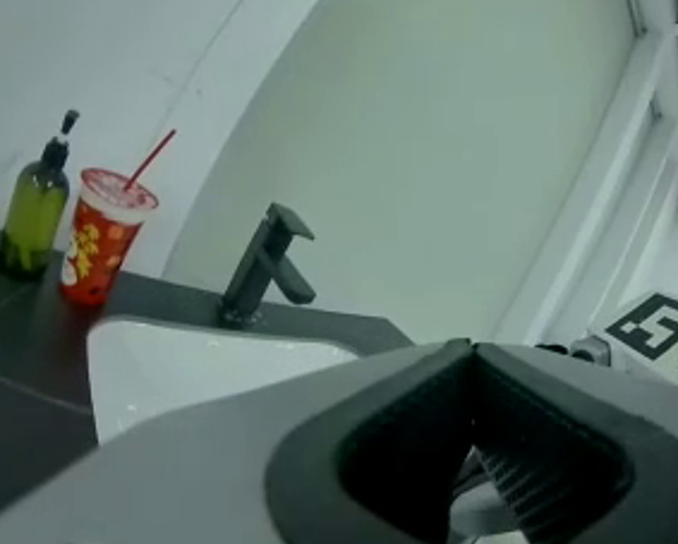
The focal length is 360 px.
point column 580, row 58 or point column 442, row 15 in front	point column 442, row 15
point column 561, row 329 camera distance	90 inches
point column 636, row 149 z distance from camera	75 inches
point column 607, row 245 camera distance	83 inches
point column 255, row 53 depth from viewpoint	19 inches
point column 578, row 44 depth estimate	39 inches
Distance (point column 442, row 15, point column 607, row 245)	88 inches
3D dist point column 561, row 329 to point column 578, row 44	78 inches
